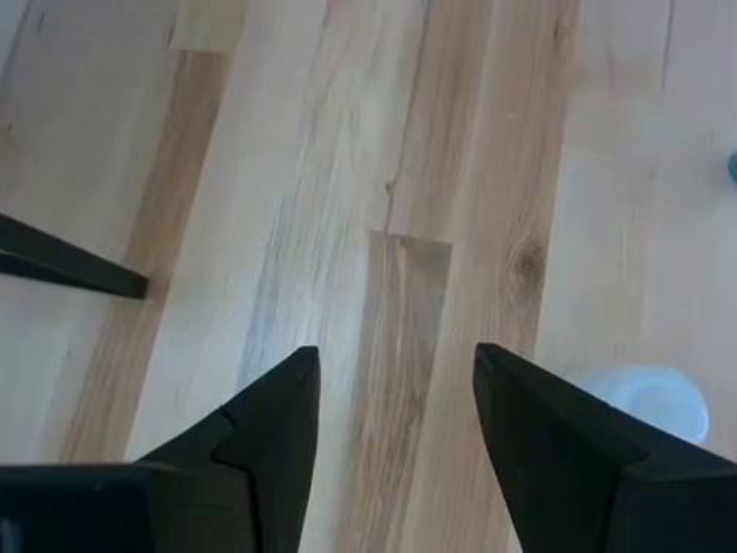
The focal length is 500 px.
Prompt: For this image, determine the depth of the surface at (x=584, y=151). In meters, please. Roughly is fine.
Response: Somewhere near 0.25 meters.

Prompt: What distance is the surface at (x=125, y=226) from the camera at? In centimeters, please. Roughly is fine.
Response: Depth: 25 centimeters.

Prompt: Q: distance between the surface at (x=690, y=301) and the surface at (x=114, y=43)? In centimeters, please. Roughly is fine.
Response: approx 32 centimeters

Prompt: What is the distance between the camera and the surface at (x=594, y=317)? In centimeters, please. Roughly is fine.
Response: I'd estimate 23 centimeters.

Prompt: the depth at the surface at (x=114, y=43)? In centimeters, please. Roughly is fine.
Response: 27 centimeters or so.

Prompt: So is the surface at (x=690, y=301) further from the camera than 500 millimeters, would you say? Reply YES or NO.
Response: NO

